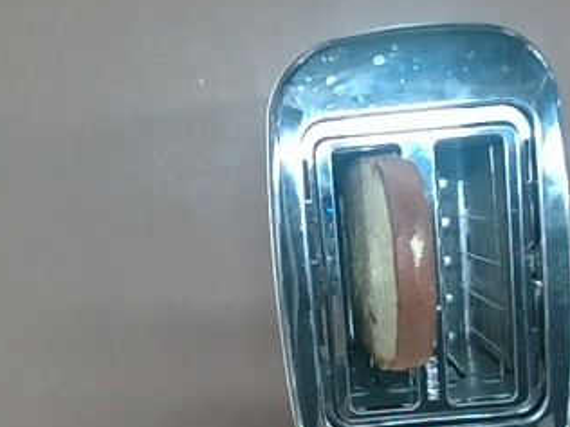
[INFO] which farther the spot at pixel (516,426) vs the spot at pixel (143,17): The spot at pixel (143,17).
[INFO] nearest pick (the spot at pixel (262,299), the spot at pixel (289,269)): The spot at pixel (289,269).
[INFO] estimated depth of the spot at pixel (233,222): 54.4 cm.
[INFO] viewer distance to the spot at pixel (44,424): 55.3 cm.
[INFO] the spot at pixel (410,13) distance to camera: 53.7 cm.
